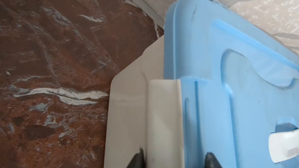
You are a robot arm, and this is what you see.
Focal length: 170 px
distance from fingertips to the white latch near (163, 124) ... 0.02 meters
